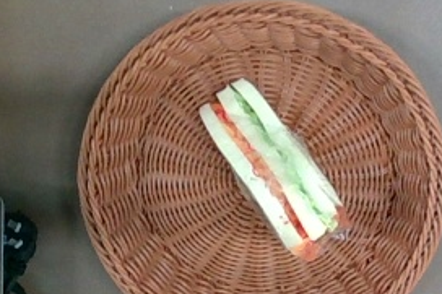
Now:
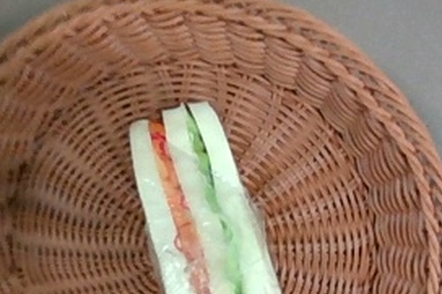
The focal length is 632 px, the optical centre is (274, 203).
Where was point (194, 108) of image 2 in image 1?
[236, 85]
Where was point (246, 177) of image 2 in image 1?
[284, 118]
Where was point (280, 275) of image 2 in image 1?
[328, 176]
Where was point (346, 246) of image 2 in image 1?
[367, 142]
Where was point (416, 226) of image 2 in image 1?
[405, 113]
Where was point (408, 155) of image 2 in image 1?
[383, 68]
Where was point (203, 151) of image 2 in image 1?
[251, 111]
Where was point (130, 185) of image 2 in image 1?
[211, 149]
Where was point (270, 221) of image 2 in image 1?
[310, 142]
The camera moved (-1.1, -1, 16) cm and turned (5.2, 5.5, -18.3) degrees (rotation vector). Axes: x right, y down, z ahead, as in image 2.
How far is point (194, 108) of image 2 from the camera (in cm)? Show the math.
Match in image 1: (236, 85)
Lens distortion: small
Corrected for the turn = (236, 85) rotated by (-5.2, -5.5, 18.3) degrees = (206, 126)
Parallax in y = 126 - 108 = 18 px
Pixels from centre = 126 - 203 = -77 px
Depth = (focal length × move down - pixels from centre × move ahead) / parallax = (632 × (-1) - (-77) × 16) / 18 = (-632 - (-1232)) / 18 = 600 / 18 = 33.3 cm
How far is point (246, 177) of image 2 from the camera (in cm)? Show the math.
Match in image 1: (284, 118)
Lens distortion: small
Corrected for the turn = (284, 118) rotated by (-5.2, -5.5, 18.3) degrees = (241, 173)
Parallax in x = 241 - 246 = -5 px, too small to triangulate
Depth ≈ 35.7 cm
